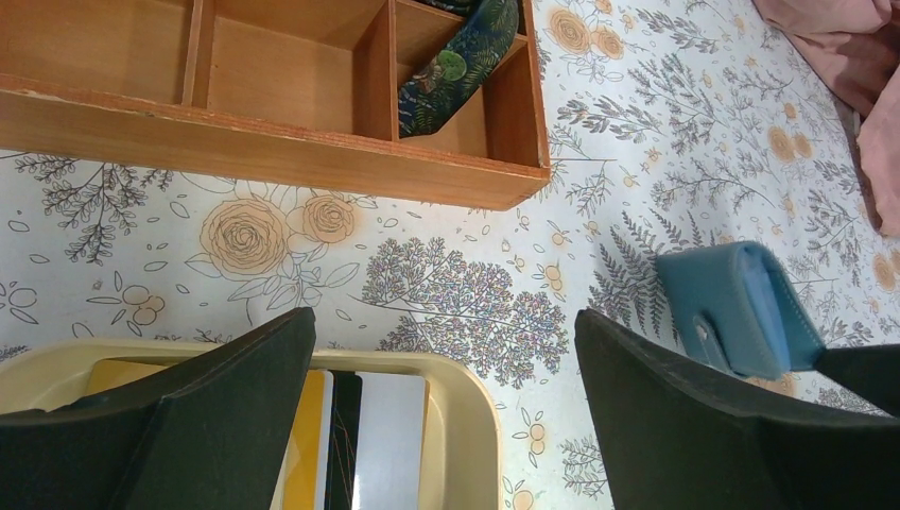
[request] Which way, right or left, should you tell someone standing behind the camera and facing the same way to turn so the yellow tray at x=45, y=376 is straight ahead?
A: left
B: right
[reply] A
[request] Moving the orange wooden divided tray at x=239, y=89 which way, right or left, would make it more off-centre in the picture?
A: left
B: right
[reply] A
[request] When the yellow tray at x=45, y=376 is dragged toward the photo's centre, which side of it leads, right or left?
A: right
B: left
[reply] A
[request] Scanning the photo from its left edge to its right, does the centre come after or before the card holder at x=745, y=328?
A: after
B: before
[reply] B
